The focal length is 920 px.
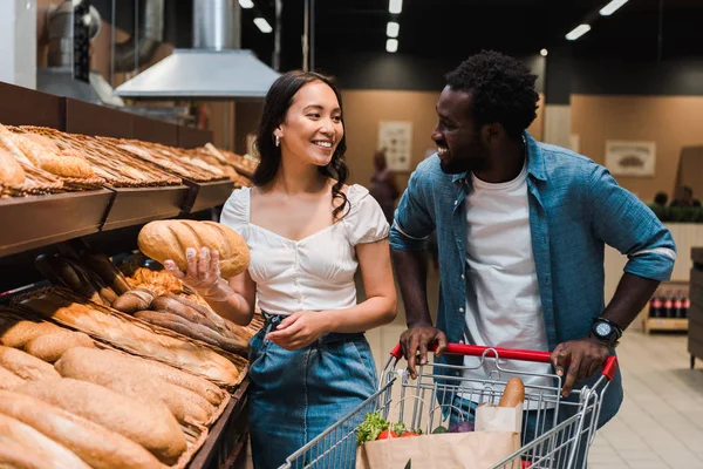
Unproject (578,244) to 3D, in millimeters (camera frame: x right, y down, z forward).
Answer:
(598, 26, 2424)

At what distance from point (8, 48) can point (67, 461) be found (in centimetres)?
454

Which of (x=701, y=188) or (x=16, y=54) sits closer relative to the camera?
(x=16, y=54)

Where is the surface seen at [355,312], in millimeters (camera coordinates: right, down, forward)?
(11, 218, 2572)

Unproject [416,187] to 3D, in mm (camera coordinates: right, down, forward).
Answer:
(190, -139, 2688)

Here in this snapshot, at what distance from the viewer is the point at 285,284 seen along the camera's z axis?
2.63 m

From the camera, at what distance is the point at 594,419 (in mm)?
2127

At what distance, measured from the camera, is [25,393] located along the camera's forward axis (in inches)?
73.0

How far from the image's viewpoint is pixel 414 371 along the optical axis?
7.42 ft

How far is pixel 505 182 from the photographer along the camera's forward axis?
7.97 feet

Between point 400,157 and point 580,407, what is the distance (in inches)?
290

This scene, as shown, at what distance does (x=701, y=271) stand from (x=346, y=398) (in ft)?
18.6

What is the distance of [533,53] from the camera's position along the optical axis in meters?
9.97

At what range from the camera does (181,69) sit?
270 inches

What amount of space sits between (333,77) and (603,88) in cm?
798

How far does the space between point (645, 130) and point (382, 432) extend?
29.0ft

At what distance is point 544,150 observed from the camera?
2410 mm

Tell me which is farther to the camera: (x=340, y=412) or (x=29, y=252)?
(x=29, y=252)

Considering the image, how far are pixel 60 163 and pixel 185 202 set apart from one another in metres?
1.28

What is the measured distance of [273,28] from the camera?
10.4 meters

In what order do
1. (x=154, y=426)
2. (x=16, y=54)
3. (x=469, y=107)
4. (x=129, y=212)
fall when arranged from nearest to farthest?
1. (x=154, y=426)
2. (x=469, y=107)
3. (x=129, y=212)
4. (x=16, y=54)

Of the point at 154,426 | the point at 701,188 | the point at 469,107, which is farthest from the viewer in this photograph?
the point at 701,188
